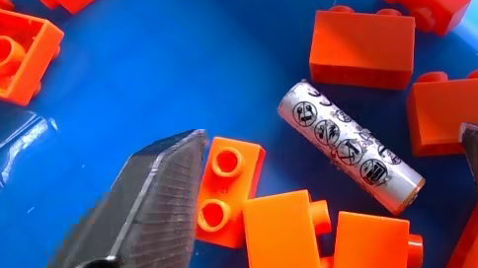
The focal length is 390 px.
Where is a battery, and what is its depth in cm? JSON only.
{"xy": [354, 150], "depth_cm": 11.3}
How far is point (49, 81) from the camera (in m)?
0.145
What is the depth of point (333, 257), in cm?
10.8
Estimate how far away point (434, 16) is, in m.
0.127
